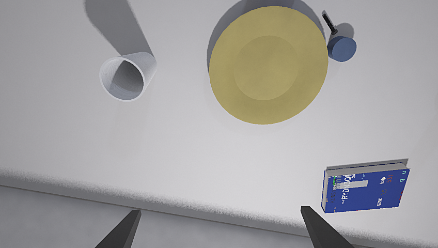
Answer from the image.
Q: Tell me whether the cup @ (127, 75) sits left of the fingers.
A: yes
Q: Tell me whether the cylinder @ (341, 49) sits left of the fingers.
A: no
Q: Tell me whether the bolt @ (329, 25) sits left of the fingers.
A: no
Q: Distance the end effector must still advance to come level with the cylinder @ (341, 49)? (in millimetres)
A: 297 millimetres
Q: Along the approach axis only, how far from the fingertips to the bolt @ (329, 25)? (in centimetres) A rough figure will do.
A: 32 centimetres
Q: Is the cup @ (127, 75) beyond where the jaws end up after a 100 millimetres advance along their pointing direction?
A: yes
